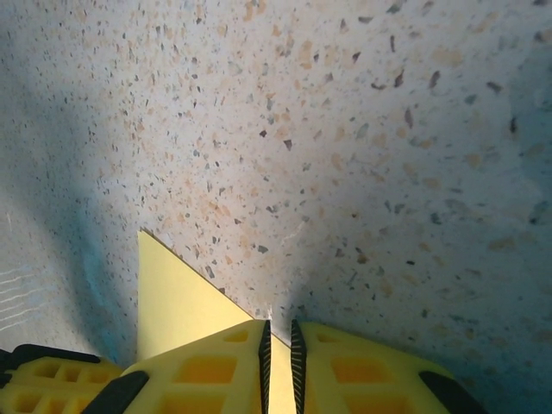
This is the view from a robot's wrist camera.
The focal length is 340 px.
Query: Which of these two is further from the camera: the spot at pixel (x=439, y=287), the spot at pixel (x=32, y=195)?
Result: the spot at pixel (x=32, y=195)
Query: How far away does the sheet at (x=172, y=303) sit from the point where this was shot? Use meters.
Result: 0.136 m
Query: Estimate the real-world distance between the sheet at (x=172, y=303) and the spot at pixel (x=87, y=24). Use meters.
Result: 0.119 m
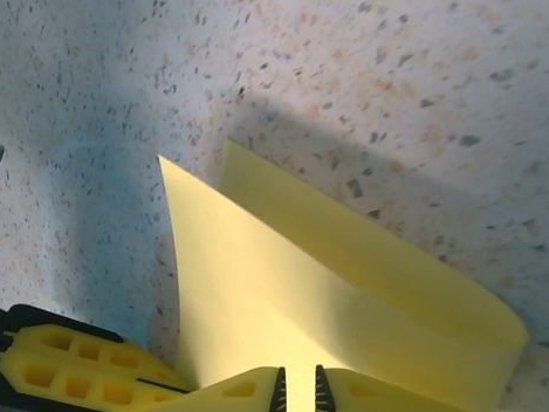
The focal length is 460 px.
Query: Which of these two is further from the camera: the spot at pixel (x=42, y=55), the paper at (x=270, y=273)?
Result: the spot at pixel (x=42, y=55)
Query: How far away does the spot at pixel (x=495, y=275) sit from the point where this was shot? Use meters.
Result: 0.088 m
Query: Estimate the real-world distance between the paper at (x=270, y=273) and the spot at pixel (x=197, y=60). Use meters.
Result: 0.067 m
